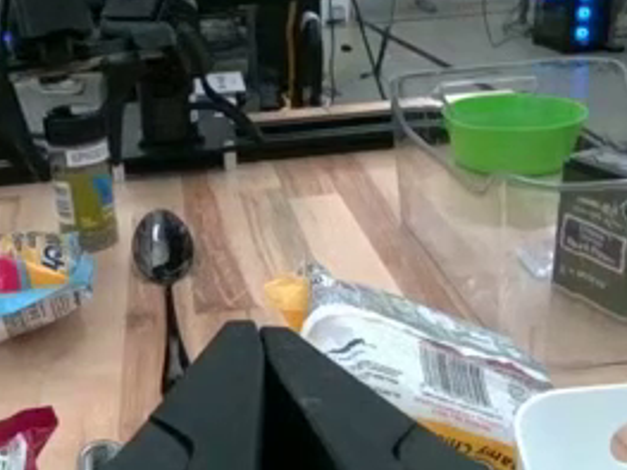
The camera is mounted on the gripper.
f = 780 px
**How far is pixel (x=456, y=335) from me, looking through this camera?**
About 366 millimeters.

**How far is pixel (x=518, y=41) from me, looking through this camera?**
About 4952 millimeters.

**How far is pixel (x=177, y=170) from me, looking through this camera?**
About 741 millimeters.

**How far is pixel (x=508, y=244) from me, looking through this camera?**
About 420 millimeters.

